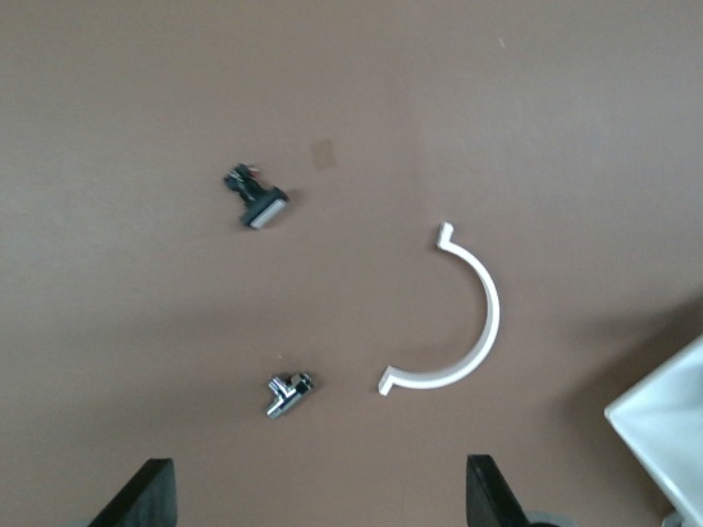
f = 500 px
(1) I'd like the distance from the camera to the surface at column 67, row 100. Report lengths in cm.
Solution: Its depth is about 52.3 cm.
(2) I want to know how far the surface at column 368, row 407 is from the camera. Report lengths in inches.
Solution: Depth: 21.6 in.
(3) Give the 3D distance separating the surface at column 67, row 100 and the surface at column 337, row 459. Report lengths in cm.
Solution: That's roughly 48.5 cm.
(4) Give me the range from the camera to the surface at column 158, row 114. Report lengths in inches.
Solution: 20.6 in or so.
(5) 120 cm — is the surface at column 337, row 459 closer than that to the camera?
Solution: Yep
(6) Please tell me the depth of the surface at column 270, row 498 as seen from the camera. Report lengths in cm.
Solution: Its depth is about 56.1 cm.
